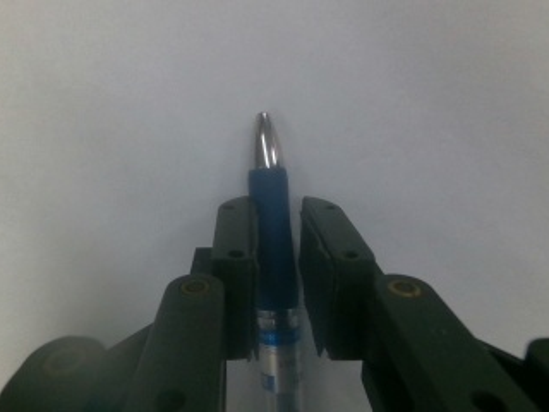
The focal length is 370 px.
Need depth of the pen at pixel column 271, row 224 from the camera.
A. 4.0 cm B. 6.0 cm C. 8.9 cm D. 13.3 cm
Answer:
C
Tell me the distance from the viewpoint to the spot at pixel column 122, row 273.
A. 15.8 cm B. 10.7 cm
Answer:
B
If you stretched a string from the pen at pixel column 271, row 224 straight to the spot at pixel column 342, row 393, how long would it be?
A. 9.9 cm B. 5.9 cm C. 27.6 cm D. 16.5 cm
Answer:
B
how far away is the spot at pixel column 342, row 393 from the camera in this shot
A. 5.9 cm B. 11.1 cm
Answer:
B
